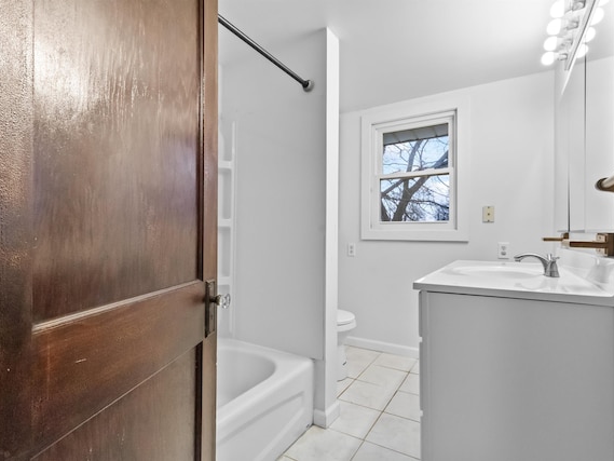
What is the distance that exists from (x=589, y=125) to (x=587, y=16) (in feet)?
1.49

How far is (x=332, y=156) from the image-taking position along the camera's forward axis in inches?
70.3

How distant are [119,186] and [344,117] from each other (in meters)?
2.65

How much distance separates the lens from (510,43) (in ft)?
6.25

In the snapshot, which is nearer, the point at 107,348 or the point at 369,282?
the point at 107,348

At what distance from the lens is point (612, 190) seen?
2.74 ft

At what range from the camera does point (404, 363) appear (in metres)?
2.53

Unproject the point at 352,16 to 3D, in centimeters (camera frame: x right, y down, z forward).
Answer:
(23, -109, 168)

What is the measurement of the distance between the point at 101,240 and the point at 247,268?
1513 mm

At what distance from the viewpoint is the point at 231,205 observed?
6.83 feet

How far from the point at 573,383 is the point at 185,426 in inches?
43.5

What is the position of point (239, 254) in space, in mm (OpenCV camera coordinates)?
(-426, 148, 2066)

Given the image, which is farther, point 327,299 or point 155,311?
point 327,299

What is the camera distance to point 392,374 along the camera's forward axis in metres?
2.34

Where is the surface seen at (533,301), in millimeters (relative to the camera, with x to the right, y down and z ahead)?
(721, 227, 1053)

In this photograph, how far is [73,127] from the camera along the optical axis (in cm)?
47

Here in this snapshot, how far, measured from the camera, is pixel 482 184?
7.84 ft

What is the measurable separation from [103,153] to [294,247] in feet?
4.49

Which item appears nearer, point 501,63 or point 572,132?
point 572,132

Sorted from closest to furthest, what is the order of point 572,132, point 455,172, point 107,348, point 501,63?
point 107,348
point 572,132
point 501,63
point 455,172

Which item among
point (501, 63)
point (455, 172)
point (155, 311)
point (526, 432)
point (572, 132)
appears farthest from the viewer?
point (455, 172)

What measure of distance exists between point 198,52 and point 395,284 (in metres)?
2.31

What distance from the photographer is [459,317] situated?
1159 mm
